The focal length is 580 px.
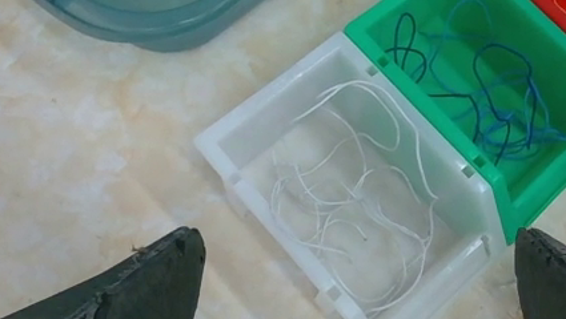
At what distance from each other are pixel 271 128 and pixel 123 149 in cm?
11.3

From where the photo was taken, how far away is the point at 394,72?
0.366 metres

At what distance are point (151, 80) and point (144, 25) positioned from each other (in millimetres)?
85

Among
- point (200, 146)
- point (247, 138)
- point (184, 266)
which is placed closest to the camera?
point (184, 266)

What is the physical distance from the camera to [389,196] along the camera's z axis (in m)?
0.417

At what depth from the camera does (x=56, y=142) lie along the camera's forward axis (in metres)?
0.435

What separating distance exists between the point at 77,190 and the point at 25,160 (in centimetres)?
4.4

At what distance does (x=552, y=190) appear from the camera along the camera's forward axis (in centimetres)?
38.5

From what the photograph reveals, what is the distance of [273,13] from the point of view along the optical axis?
0.469m

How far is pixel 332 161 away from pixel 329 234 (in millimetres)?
55

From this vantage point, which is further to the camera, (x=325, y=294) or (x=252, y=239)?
(x=252, y=239)

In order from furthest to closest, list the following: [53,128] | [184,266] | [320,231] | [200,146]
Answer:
[53,128]
[320,231]
[200,146]
[184,266]

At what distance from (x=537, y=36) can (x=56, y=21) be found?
359 millimetres

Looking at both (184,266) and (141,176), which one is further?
(141,176)

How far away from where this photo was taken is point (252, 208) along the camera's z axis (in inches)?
13.35

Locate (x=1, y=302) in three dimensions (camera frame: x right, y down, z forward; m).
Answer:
(-0.182, 0.094, 0.399)

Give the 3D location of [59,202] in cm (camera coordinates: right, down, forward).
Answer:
(-15.3, 3.0, 42.1)

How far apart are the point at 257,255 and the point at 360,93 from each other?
134 mm

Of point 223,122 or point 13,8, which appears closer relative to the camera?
point 223,122

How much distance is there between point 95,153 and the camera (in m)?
0.433

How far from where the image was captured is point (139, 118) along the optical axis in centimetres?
44.1

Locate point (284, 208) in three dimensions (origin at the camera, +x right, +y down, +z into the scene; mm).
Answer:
(2, 35, 415)

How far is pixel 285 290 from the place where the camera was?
1.311 feet
